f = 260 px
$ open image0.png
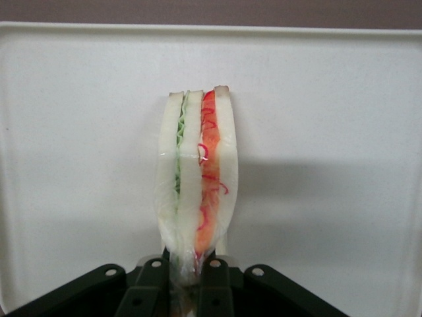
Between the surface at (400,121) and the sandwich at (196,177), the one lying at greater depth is the surface at (400,121).
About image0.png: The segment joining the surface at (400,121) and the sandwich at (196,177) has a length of 18.2 cm.
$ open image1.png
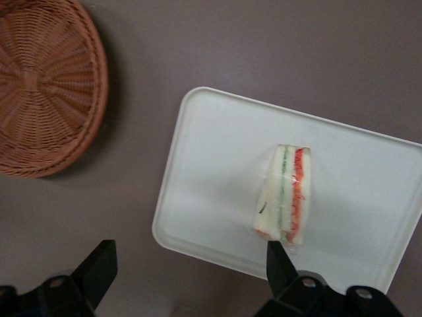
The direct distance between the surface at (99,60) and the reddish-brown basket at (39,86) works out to 13.6 cm.
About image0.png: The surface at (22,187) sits 22.4 cm from the camera.
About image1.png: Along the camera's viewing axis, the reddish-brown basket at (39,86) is 40.2 cm out.
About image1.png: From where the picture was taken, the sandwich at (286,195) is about 36.4 cm away.
